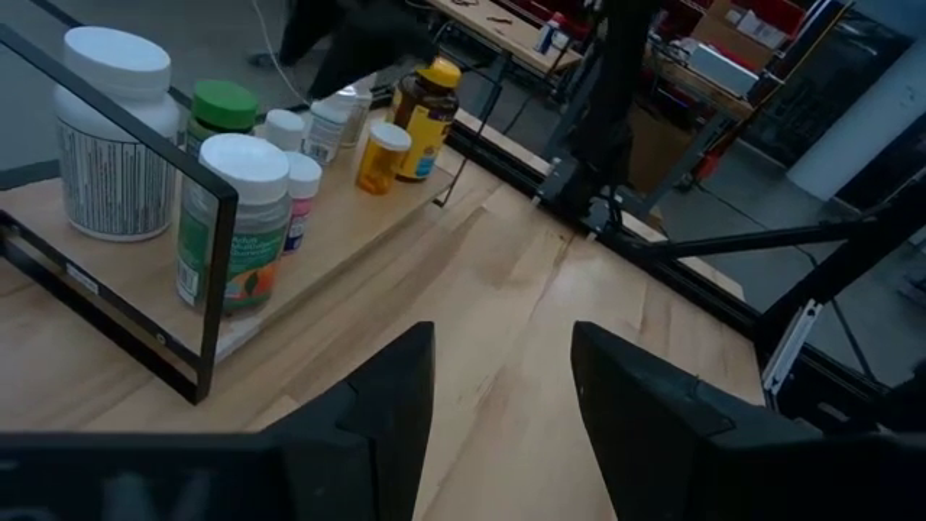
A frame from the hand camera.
gripper lateral delta to the small white bottle located at column 284, row 129 - Left 0.175 metres
forward gap from fingertips along the gripper's pointing direction to the small white bottle located at column 284, row 129 - 0.339 metres
